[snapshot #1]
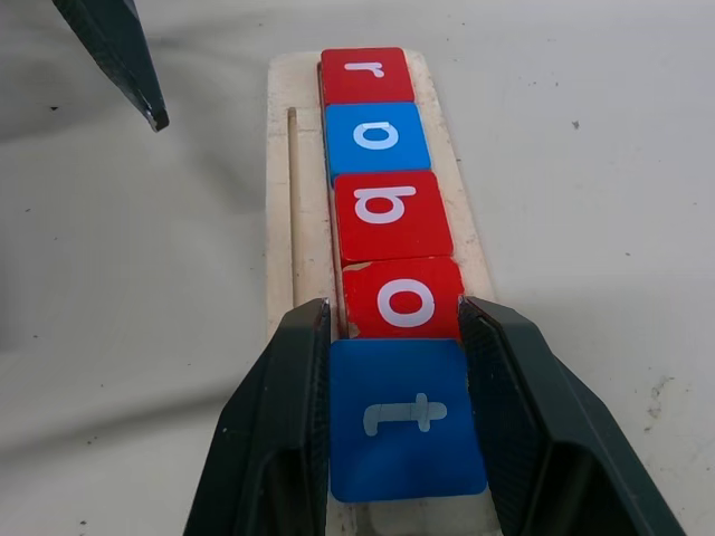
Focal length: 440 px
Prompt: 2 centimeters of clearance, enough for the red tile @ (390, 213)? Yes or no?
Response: No

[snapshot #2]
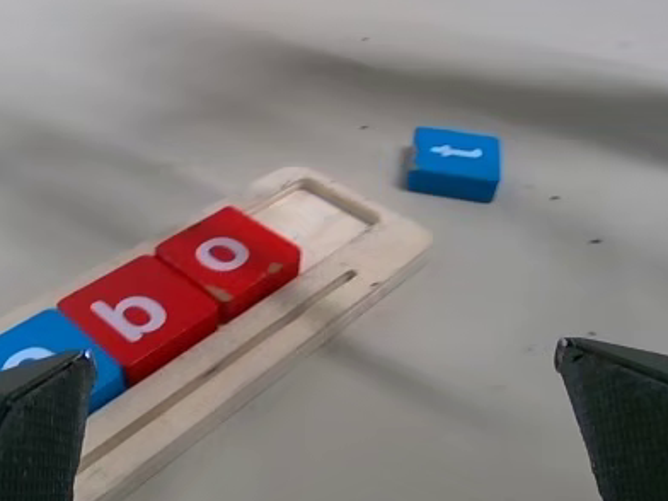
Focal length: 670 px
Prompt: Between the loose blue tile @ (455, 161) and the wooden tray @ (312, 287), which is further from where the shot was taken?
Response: The loose blue tile

